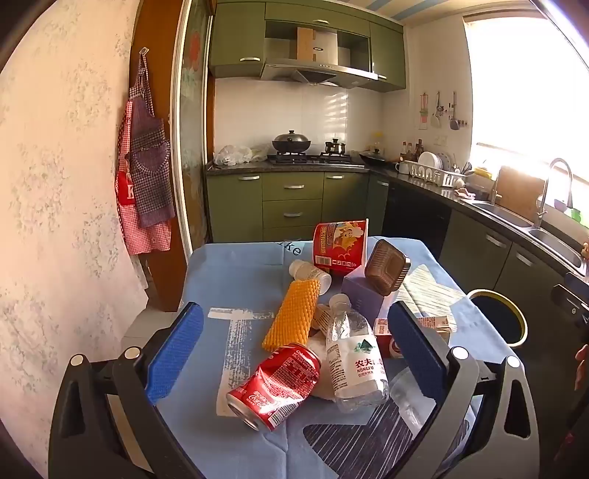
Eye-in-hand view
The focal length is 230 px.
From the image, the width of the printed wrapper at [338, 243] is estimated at 10.5 cm.
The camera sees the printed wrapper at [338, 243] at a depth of 43.3 cm.
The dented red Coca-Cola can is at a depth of 22.2 cm.
